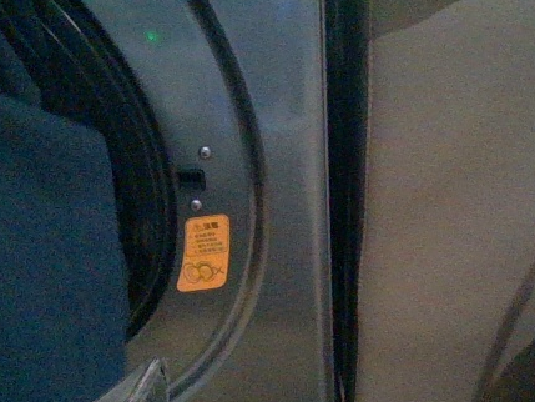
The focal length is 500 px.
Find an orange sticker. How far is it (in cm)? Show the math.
Pixel: (206, 262)
Edge pixels: (186, 251), (228, 256)
Span in pixels = sqrt((228 - 186)**2 + (256 - 251)**2) = 42 px
Physical span ~ 3.0 cm
Distance = focal length * physical span / span in pixels = 500 * 3.0 / 42 = 35.7 cm
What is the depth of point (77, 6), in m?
0.27
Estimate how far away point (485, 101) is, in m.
0.32
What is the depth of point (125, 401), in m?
0.08
